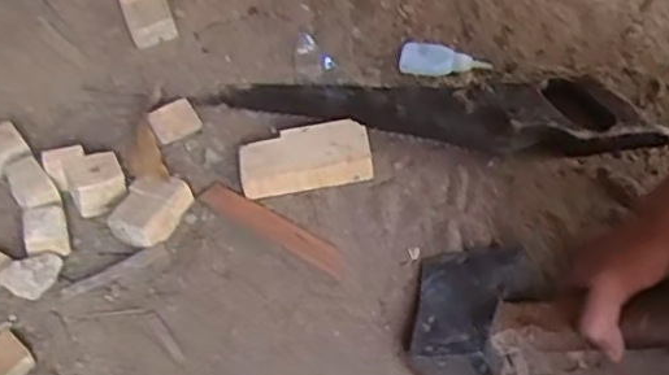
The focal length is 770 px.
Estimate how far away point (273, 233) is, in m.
0.595
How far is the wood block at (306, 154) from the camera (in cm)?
62.7
